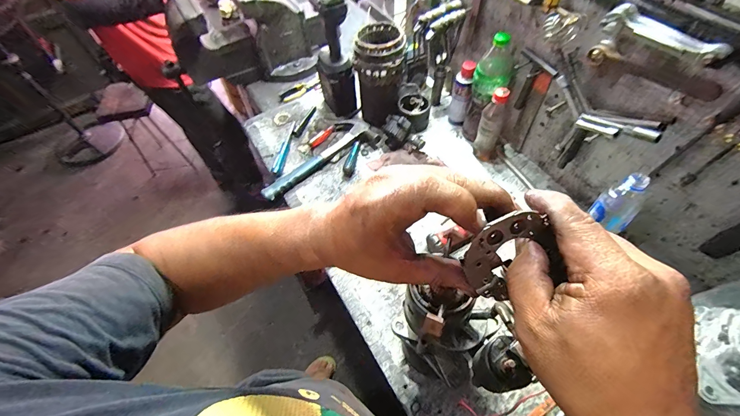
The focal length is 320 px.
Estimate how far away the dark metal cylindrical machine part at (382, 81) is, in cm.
84.3
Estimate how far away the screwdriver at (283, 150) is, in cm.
89.4
